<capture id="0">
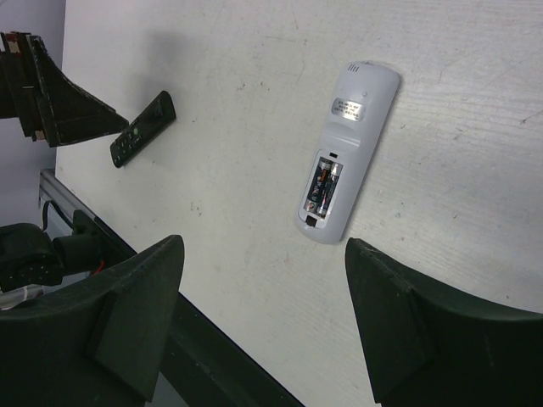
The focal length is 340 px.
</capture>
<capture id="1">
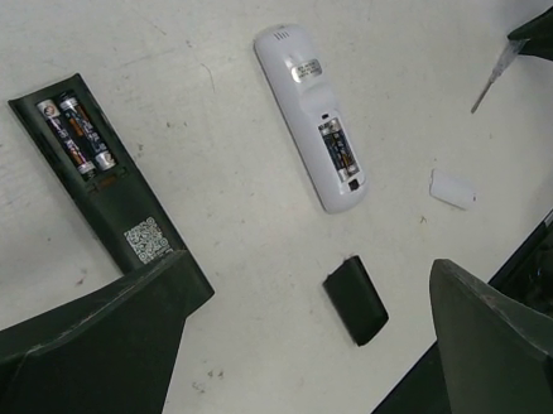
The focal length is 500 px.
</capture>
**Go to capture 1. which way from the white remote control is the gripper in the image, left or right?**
right

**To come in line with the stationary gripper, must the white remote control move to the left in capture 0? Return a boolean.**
true

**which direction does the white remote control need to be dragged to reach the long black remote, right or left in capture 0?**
left

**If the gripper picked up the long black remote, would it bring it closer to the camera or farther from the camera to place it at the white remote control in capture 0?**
closer

